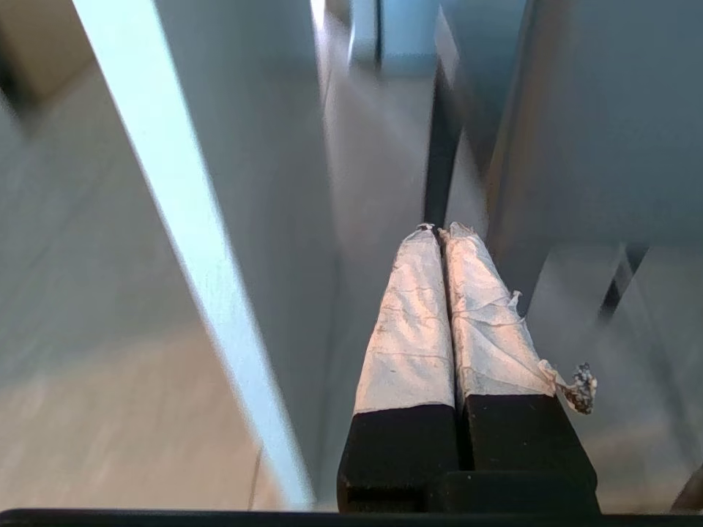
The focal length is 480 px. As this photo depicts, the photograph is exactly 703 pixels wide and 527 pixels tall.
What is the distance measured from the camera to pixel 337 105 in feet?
5.46

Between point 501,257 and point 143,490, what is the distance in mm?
674

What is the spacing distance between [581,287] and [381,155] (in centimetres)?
70.4

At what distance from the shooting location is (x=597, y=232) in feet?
0.98

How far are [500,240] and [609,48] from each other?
0.14m

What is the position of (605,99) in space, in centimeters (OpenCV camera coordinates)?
(13.2, -8.5, 23.5)

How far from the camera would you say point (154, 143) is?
0.29 metres

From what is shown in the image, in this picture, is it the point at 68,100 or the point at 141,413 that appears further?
the point at 68,100

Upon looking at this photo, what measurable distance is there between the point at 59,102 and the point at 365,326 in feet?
4.86

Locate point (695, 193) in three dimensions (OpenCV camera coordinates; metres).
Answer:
(0.212, -0.043, 0.272)

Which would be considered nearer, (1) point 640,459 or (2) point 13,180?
(1) point 640,459

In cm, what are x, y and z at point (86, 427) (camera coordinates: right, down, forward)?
(-43.1, 27.0, 81.3)

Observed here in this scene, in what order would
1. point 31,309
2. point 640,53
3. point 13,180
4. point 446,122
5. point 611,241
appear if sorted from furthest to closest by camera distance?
point 13,180 → point 31,309 → point 446,122 → point 611,241 → point 640,53

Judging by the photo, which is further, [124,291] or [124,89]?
[124,291]

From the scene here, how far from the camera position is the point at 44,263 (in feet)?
3.68

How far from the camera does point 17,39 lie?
5.326ft

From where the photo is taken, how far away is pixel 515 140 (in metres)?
0.27

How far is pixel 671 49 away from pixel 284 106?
0.38m

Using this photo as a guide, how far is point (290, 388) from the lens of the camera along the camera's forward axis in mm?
543

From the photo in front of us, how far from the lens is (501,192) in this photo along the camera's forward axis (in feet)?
0.97

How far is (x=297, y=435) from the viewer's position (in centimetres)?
57.7

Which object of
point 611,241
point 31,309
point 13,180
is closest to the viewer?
point 611,241

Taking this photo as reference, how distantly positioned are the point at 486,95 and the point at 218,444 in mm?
661
